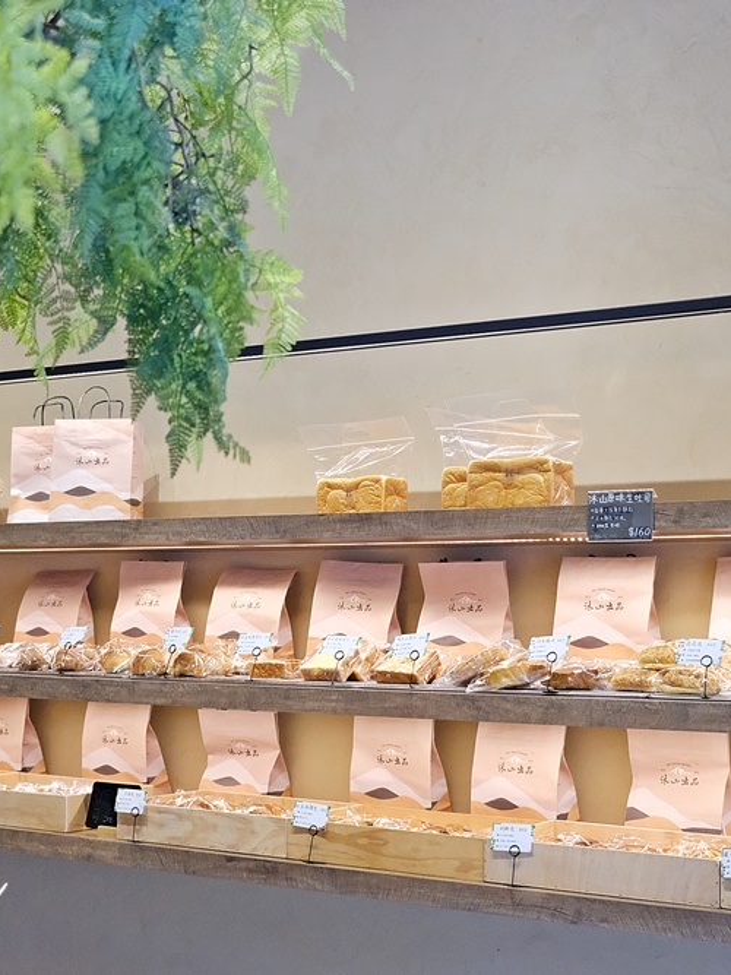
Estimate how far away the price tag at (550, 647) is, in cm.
230.2
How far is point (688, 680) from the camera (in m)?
2.517
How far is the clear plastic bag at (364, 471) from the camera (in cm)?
270.7
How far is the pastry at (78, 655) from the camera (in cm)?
331.2
